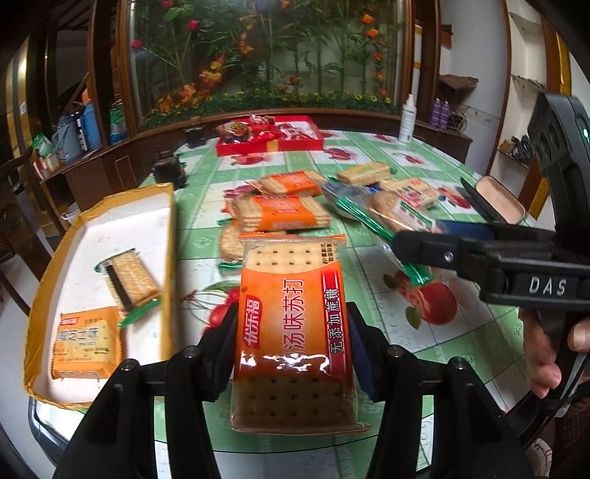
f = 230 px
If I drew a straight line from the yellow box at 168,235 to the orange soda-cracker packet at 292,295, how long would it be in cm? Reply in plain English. roughly 15.7 centimetres
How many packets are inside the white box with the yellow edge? Two
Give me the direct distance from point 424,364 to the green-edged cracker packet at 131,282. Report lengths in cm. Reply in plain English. About 23.9 centimetres apart.
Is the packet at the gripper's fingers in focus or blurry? In focus
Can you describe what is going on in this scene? A gripper is held over a table with a green and white checked cloth decorated with fruit, and a packet of crackers with an orange label is at its fingers. More snack packets lie on the table, with a yellow-edged white box on the left and a red tray at the back. Behind the table is a wood-framed panel with a picture of plants and flowers.
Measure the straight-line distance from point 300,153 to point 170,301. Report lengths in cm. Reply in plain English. About 44.7 centimetres.
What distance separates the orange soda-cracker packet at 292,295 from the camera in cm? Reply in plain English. Maybe 11.2 centimetres.
